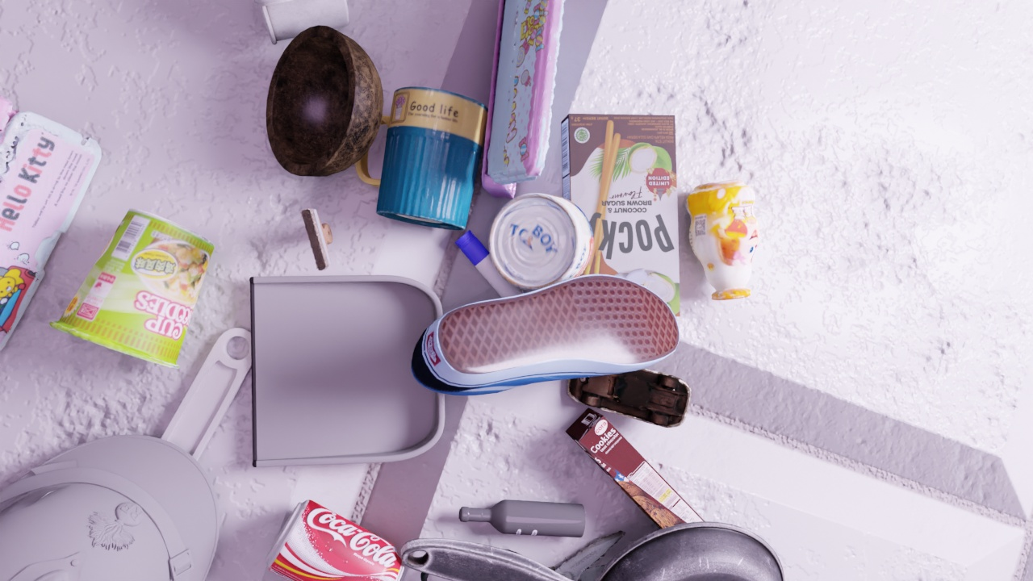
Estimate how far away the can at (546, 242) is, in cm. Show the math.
Endpoints: (488, 242), (591, 242)
Actual size: about 9.1 cm
Size in the image = 591 - 488 = 103 px
Focal length: about 740 px
Depth = focal length * actual size / size in the image = 740 * 9.1 / 103 = 65.4 cm
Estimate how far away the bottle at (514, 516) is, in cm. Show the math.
Endpoints: (459, 514), (585, 521)
Actual size: about 11.5 cm
Size in the image = sqrt((585 - 459)^2 + (521 - 514)^2) = 126 px
Depth = focal length * actual size / size in the image = 740 * 11.5 / 126 = 67.5 cm
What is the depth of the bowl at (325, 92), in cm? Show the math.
Endpoints: (324, 25), (324, 176)
Actual size: about 12.7 cm
Size in the image = 176 - 25 = 151 px
Depth = focal length * actual size / size in the image = 740 * 12.7 / 151 = 62.2 cm
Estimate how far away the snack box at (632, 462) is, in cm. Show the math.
Endpoints: (578, 417), (684, 523)
Actual size: about 13.7 cm
Size in the image = sqrt((684 - 578)^2 + (523 - 417)^2) = 150 px
Depth = focal length * actual size / size in the image = 740 * 13.7 / 150 = 67.6 cm
